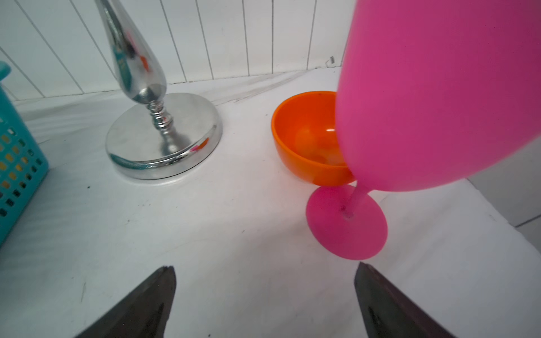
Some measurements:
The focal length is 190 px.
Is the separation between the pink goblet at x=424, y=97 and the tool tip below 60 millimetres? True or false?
false
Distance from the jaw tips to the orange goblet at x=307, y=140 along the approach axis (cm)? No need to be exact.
16 centimetres
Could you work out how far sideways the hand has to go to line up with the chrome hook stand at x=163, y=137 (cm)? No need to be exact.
13 centimetres left
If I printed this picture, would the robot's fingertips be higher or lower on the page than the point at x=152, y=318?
higher
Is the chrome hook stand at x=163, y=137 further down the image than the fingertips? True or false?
false
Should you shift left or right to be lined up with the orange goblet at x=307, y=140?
right
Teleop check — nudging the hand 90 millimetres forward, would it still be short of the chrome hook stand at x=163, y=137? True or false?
true
